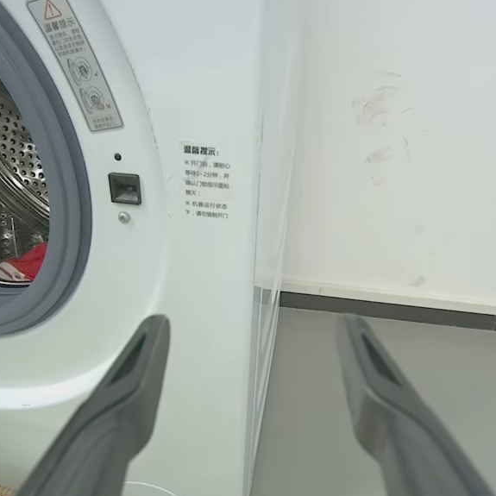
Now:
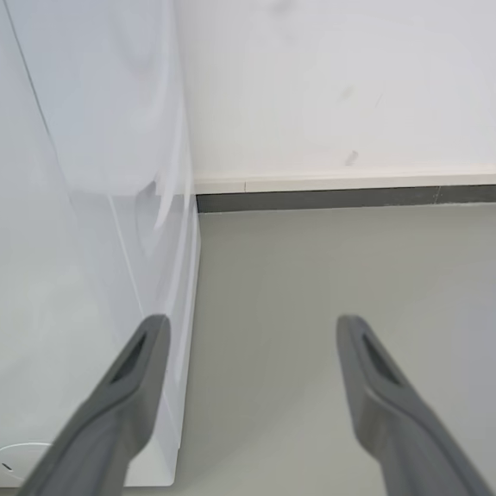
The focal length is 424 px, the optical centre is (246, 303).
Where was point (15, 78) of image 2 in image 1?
[249, 252]
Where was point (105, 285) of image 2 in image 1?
[250, 374]
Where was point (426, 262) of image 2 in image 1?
[481, 384]
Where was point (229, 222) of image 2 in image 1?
[304, 318]
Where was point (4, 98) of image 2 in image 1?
[238, 261]
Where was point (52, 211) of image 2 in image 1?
[238, 324]
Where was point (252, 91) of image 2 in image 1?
[341, 217]
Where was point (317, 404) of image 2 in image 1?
out of view
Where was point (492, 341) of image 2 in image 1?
out of view
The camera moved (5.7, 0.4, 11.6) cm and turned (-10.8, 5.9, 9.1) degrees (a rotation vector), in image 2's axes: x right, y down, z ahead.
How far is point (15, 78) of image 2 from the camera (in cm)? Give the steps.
In image 1: (249, 252)
Lens distortion: small
With the camera's turn undone = (249, 252) rotated by (10.8, -5.9, -9.1) degrees = (189, 172)
Shift in x = 189 - 15 = 174 px
Pixels from centre = 189 - 246 = -57 px
Depth = (focal length · move right - pixels from centre · move ahead) / shift = (424 · 5.7 - (-57) · 11.6) / 174 = (2416.8 - (-661.2)) / 174 = 3078 / 174 = 17.7 cm
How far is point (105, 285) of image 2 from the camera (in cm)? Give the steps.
In image 1: (250, 374)
Lens distortion: small
With the camera's turn undone = (250, 374) rotated by (10.8, -5.9, -9.1) degrees = (211, 296)
Shift in x = 211 - 105 = 106 px
Pixels from centre = 211 - 246 = -35 px
Depth = (focal length · move right - pixels from centre · move ahead) / shift = (424 · 5.7 - (-35) · 11.6) / 106 = (2416.8 - (-406)) / 106 = 2822.8 / 106 = 26.6 cm
